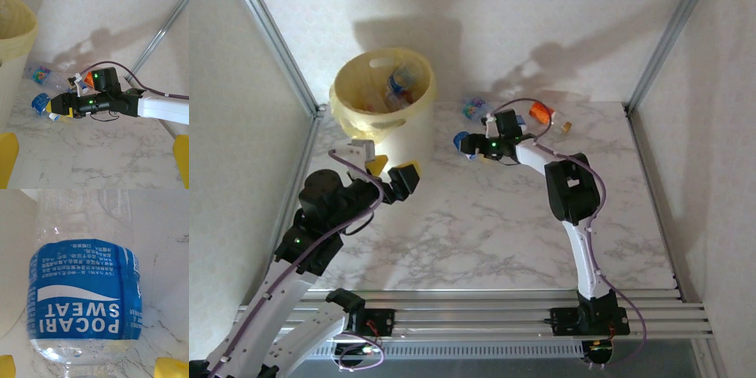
> How far is the blue-labelled bottle @ column 83, row 305 from the end of the gripper fingers? (in inches) Digits only.
1.5
